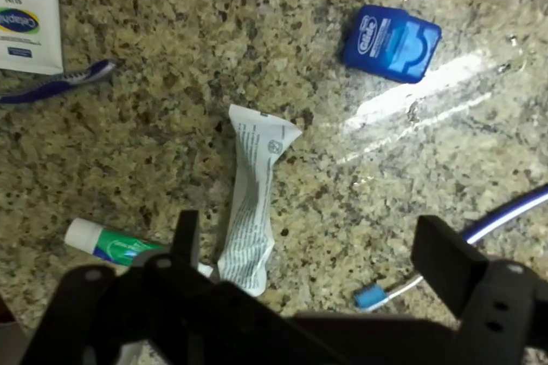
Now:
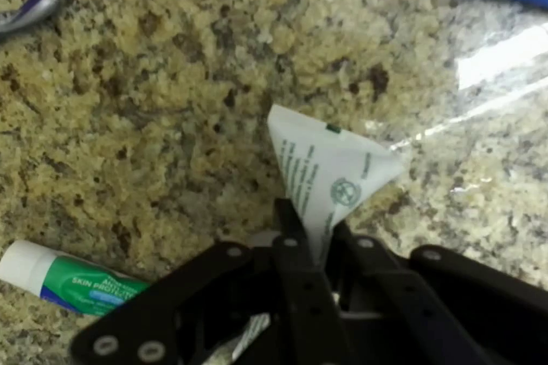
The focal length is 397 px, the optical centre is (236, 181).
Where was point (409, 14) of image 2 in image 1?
[323, 80]
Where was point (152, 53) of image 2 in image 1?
[171, 98]
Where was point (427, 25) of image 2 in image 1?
[333, 87]
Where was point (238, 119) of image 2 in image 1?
[224, 139]
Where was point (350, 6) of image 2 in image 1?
[290, 74]
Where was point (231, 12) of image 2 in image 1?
[221, 75]
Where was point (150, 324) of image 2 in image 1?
on the gripper
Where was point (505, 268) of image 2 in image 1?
[384, 232]
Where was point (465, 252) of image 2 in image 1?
[361, 222]
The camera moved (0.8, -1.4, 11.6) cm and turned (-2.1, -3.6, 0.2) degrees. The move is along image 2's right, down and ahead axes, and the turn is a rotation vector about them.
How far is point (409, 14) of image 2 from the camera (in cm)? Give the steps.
In image 1: (323, 80)
Lens distortion: small
Corrected for the turn = (323, 80) rotated by (2.1, 3.6, -0.2) degrees = (350, 62)
Disparity in x = 350 - 409 = -59 px
Pixels from centre = 350 - 236 = 114 px
Depth = (focal length · move right - pixels from centre · move ahead) / disparity = (397 · 0.8 - 114 · 11.6) / (-59) = (317.6 - 1322.4) / (-59) = -1004.8 / (-59) = 17.0 cm
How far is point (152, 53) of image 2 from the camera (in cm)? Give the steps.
In image 1: (171, 98)
Lens distortion: small
Corrected for the turn = (171, 98) rotated by (2.1, 3.6, -0.2) degrees = (196, 84)
Disparity in x = 196 - 152 = 44 px
Pixels from centre = 196 - 236 = -40 px
Depth = (focal length · move right - pixels from centre · move ahead) / disparity = (397 · 0.8 - (-40) · 11.6) / 44 = (317.6 - (-464)) / 44 = 781.6 / 44 = 17.8 cm
